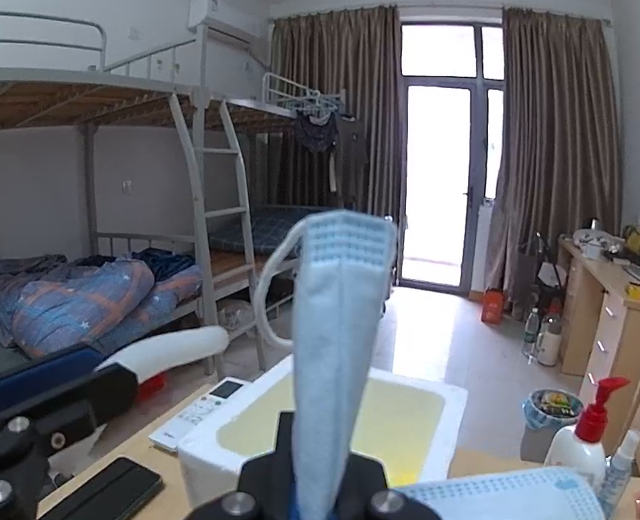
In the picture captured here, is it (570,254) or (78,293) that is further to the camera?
(570,254)

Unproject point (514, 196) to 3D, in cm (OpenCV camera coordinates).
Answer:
(161.2, -57.1, 310.3)

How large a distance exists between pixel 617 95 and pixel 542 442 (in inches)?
119.63

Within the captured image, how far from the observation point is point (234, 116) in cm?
259.0

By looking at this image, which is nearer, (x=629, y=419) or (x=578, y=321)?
(x=629, y=419)

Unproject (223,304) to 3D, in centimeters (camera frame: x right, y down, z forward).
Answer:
(-58.6, 26.5, 241.7)

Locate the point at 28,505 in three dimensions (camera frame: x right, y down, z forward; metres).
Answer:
(-0.066, 0.052, 0.060)

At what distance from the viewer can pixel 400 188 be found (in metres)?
3.593

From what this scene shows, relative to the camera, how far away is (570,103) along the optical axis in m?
2.775

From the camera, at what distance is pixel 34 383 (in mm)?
115

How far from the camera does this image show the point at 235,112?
7.961 feet

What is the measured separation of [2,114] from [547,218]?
3.767m

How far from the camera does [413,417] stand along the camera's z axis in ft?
1.069

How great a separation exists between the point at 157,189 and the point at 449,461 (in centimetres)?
302.1

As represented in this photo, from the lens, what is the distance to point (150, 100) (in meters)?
1.795

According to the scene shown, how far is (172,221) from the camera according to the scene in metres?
3.045

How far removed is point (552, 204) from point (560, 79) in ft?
3.666

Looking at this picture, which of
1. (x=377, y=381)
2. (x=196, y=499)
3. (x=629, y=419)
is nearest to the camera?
(x=196, y=499)

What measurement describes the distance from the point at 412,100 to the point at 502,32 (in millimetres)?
1104

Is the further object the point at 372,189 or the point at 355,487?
the point at 372,189

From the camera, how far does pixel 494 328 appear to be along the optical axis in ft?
9.371

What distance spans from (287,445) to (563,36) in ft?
12.868

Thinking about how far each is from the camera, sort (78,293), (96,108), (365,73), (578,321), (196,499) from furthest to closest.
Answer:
(365,73)
(578,321)
(96,108)
(78,293)
(196,499)
